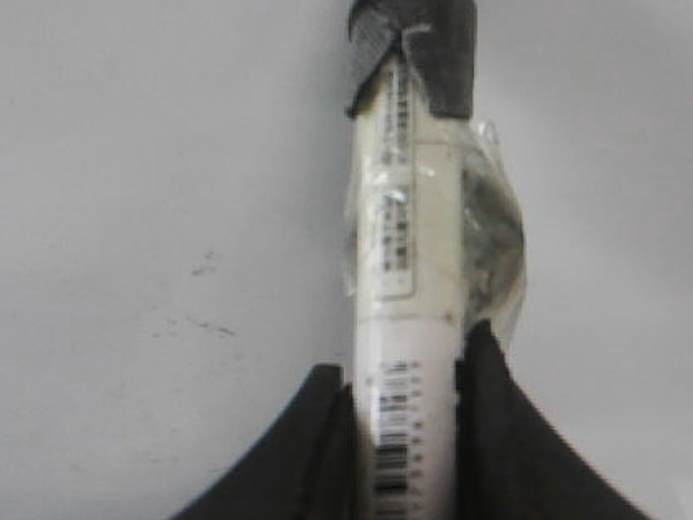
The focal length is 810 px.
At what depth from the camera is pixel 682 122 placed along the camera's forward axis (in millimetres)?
157

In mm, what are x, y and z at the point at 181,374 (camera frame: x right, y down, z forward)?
(-36, 25, 182)

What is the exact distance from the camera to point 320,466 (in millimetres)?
93

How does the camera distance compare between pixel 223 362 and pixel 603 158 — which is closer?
pixel 603 158

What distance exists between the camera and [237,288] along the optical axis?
0.571 feet

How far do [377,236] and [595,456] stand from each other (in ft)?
0.319

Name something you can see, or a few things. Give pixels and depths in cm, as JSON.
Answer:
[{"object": "white marker", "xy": [407, 295], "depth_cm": 11.4}]

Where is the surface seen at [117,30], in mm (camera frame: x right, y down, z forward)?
(-43, -44, 157)

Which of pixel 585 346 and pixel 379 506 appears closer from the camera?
pixel 379 506

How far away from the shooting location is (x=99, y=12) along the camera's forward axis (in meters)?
0.156

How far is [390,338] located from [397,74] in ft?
0.137

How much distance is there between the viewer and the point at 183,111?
0.530 ft

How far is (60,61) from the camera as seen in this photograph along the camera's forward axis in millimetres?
160

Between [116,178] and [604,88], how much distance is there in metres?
0.099

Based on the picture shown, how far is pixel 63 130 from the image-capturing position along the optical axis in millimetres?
164

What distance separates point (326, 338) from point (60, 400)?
0.061 metres

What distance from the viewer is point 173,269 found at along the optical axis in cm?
17.3
